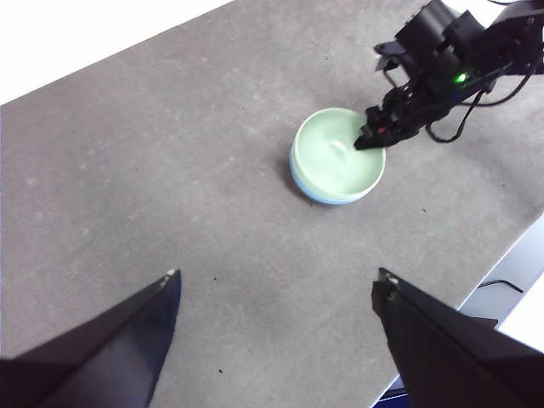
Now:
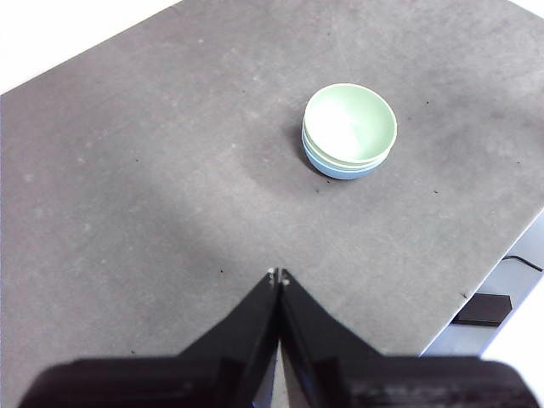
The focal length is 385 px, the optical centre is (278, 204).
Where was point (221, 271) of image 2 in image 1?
[214, 279]
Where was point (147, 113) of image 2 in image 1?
[149, 125]
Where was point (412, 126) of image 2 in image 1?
[403, 147]
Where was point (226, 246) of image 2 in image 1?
[220, 255]
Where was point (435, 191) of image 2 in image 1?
[423, 209]
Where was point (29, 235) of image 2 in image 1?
[28, 237]
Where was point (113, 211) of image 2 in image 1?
[112, 217]
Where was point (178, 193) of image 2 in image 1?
[176, 202]
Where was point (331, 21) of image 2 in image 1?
[329, 46]
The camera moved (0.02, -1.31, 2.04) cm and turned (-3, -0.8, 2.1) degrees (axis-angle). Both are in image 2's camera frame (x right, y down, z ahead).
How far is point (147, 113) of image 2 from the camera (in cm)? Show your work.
Same point in image 1: (149, 125)
Lens distortion: small
Corrected for the turn = (149, 125) rotated by (3, 0.8, -2.1) degrees = (150, 109)
Parallax in y = 109 - 113 = -4 px, too small to triangulate
Depth by eye: about 68.7 cm
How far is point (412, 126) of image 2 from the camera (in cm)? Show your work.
Same point in image 1: (403, 147)
Lens distortion: small
Corrected for the turn = (403, 147) rotated by (3, 0.8, -2.1) degrees = (408, 121)
Parallax in y = 121 - 126 = -5 px, too small to triangulate
Depth by eye: about 68.2 cm
